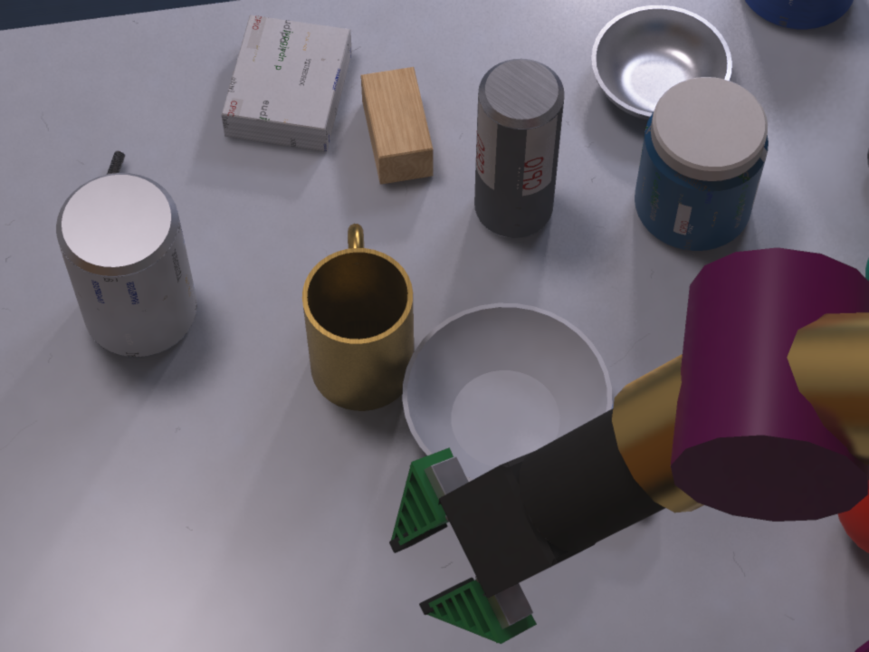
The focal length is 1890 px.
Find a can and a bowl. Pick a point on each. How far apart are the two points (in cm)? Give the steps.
Can: at (517, 147), depth ~ 116.6 cm
Bowl: at (501, 384), depth ~ 120.5 cm
Difference in the image plane ~ 14.8 cm
Depth difference = 120.5 - 116.6 = 3.9 cm
Distance = sqrt(difference in the image plane**2 + depth difference**2) = sqrt(14.8**2 + 3.9**2) = 15.3 cm
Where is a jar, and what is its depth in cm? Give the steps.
Position in the image: (701, 163)
Edge pixels: (679, 247), (721, 78)
Apparent span = sqrt((721 - 679)**2 + (247 - 78)**2) = 174 px
True span ~ 11.5 cm
Depth = focal length * true span / apparent span = 1890 * 11.5 / 174 = 124.9 cm
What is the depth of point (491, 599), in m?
0.958
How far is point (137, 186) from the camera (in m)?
1.152
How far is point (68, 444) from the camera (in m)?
1.189
